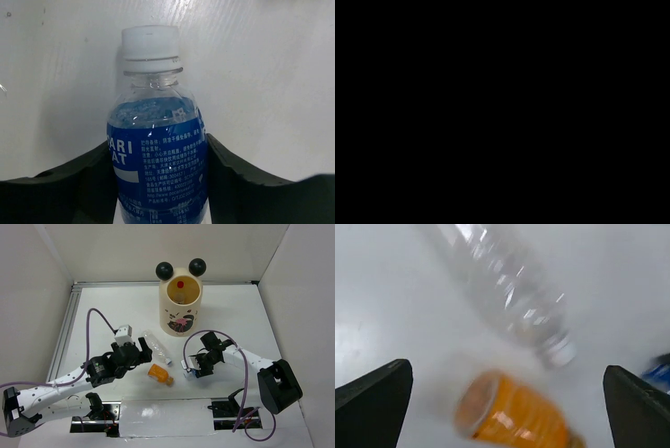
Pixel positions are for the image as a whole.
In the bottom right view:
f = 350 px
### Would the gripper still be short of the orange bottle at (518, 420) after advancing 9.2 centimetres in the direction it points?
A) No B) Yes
A)

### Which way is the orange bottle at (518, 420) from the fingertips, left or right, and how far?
right 0.5 centimetres

